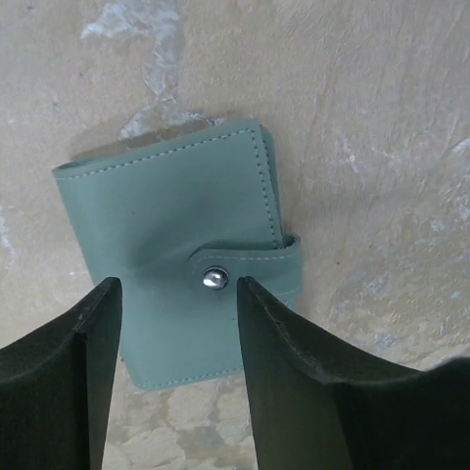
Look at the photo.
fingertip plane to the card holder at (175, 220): 2.1 centimeters
